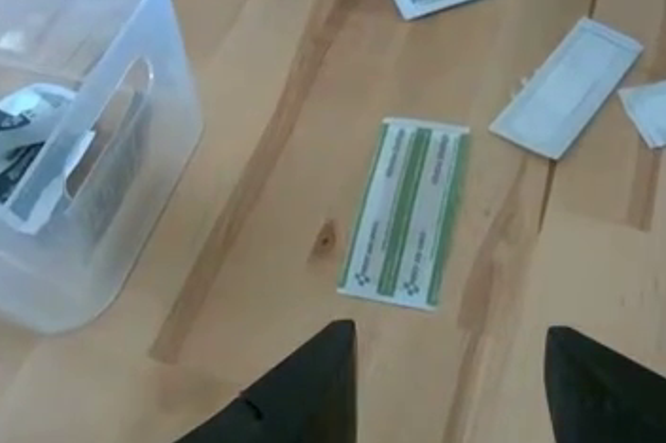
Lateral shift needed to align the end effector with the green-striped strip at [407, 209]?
0.009 metres left.
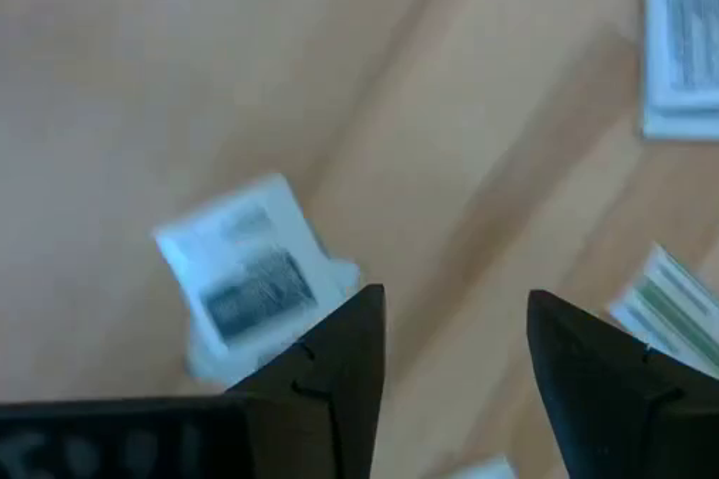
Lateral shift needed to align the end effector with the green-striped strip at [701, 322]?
0.098 metres right.
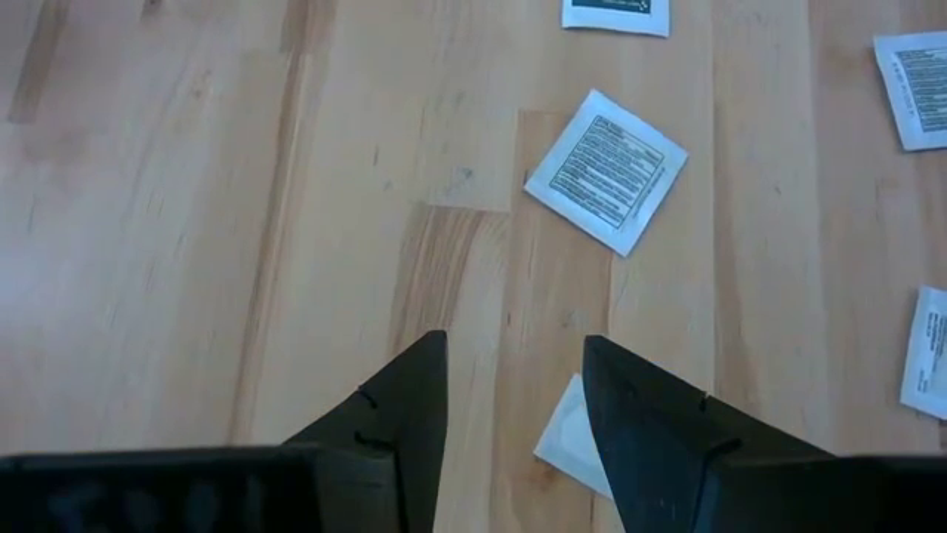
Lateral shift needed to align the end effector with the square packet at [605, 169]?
0.044 metres right.
